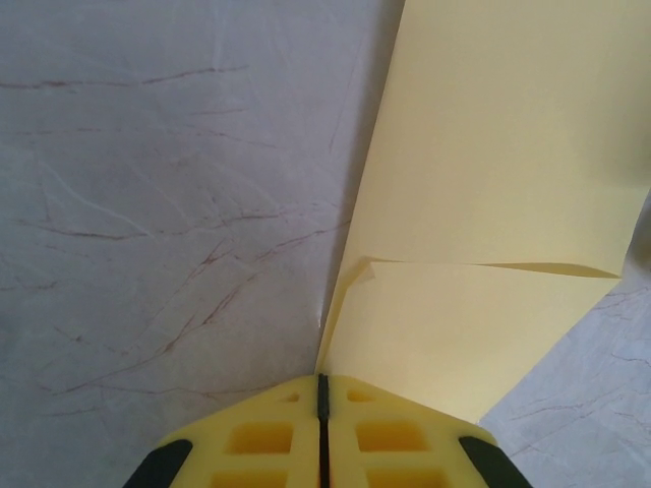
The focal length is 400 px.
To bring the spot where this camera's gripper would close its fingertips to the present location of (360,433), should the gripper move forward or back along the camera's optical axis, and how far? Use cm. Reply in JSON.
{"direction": "back", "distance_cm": 2.4}

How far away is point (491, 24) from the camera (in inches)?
3.30

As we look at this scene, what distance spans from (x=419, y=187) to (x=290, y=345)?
0.045 m

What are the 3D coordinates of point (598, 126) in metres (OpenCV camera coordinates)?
(0.076, -0.033, 0.108)

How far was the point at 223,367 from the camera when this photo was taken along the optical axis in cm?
8.2

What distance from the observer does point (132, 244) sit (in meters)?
0.068

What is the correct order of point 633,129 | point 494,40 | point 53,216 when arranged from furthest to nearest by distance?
point 633,129 > point 494,40 > point 53,216

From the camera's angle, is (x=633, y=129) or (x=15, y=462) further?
(x=633, y=129)

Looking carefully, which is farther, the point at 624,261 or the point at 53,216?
the point at 624,261

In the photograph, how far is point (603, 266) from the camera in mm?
129

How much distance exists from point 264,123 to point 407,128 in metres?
0.030

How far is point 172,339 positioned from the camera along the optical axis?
0.075 meters

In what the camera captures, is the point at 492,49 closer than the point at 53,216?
No

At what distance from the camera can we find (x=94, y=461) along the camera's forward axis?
7.6 centimetres

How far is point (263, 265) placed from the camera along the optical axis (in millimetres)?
79

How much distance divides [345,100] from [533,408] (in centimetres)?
12.2

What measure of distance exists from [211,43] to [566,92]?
0.087 m

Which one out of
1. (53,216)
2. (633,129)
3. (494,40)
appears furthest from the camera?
(633,129)

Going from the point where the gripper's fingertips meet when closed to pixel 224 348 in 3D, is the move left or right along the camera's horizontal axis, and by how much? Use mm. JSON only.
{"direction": "left", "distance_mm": 20}

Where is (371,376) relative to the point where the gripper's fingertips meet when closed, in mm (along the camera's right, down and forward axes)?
(12, -3, 5)

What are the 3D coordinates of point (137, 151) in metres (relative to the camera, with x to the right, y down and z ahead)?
(-0.030, -0.015, 0.064)

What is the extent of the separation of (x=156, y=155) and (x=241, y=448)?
5.3 centimetres

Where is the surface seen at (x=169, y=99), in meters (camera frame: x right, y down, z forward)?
(-0.024, -0.024, 0.064)

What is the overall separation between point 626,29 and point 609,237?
59 millimetres

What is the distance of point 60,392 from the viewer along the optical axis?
0.070 metres

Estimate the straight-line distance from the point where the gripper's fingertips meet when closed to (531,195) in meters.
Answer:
0.074

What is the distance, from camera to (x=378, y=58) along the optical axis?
0.077 metres
